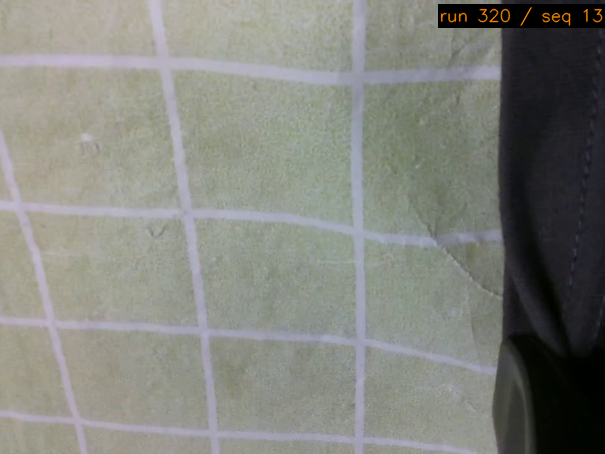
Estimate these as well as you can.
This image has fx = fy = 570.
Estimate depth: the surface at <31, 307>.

Around 18.4 centimeters.

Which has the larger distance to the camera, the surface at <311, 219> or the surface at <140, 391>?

The surface at <140, 391>.

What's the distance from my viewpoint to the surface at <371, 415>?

Around 18.2 centimeters.

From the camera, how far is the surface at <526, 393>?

Around 9.7 centimeters.

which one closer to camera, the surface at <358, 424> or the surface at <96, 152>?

The surface at <96, 152>.

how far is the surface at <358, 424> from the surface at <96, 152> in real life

Around 11.5 centimeters.

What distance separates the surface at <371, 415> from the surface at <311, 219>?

Around 7.2 centimeters.

